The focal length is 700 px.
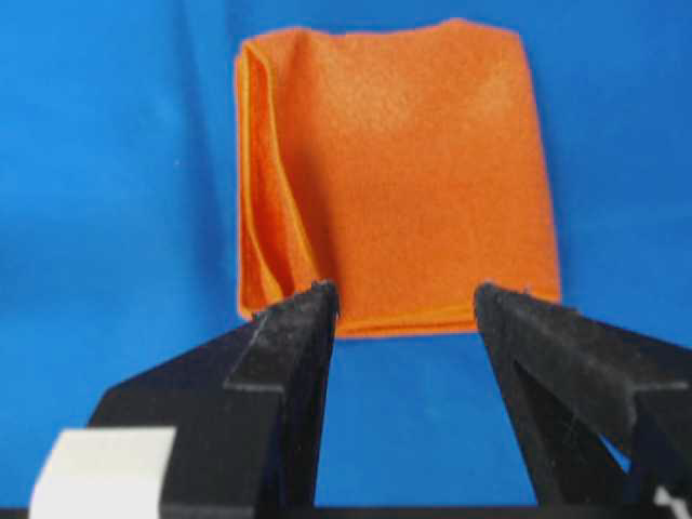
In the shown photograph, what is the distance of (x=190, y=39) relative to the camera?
0.372m

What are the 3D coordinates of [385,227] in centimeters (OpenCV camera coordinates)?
(2.1, -2.0, 33.0)

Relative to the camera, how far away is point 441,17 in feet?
1.229

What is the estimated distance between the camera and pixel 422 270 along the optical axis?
0.324 metres

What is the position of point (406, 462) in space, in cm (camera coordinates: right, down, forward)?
(2.8, 8.5, 31.1)

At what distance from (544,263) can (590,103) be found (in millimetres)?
97

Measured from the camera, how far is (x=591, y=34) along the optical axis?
1.212 ft

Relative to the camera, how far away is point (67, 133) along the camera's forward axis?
35.7cm

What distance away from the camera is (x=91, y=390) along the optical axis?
1.053 feet

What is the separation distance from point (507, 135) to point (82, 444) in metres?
0.297

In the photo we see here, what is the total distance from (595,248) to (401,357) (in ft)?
0.354

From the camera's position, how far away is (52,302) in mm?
333

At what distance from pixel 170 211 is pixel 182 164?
0.083 feet

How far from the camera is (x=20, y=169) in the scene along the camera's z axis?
352 mm

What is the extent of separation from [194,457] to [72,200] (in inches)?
11.90

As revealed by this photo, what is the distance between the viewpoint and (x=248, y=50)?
1.125 ft

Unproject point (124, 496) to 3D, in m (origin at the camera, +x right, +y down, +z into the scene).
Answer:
(-0.021, 0.022, 0.069)

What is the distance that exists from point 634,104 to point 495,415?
175mm
